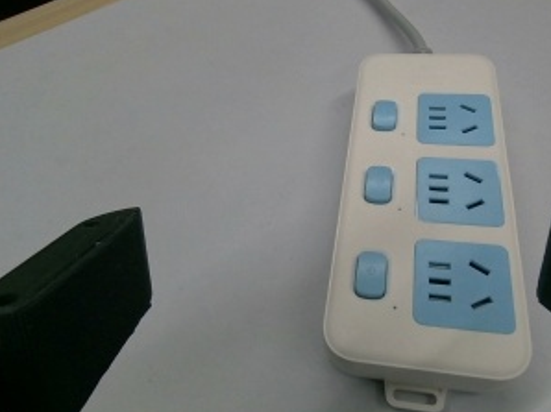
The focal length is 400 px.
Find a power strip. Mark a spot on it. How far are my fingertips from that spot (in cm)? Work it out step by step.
Where the fingertips would meet: at (350, 223), depth ~ 11.2 cm
Power strip: at (428, 322), depth ~ 13.9 cm
Forward = object depth - fingertip depth = 13.9 - 11.2 = 2.7 cm
Right of the fingertips ~ 2.9 cm
Down from the fingertips ~ 3.5 cm
Straight-line distance = sqrt(forward**2 + right**2 + down**2) = sqrt(2.7**2 + 2.9**2 + 3.5**2) = 5.3 cm
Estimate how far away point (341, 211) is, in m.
0.169
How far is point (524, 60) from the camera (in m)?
0.247
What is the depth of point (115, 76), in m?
0.281
